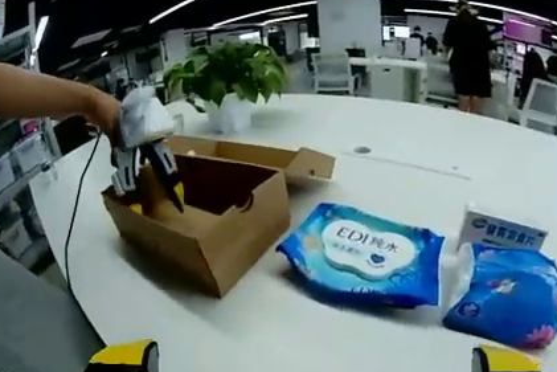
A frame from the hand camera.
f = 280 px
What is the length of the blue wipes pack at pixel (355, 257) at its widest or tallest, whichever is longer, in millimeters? 175 mm.
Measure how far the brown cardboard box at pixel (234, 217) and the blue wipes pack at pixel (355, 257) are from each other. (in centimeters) 13.7 cm.
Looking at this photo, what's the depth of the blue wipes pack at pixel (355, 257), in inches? 11.8 in.
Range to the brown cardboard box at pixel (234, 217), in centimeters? 29.6 cm.
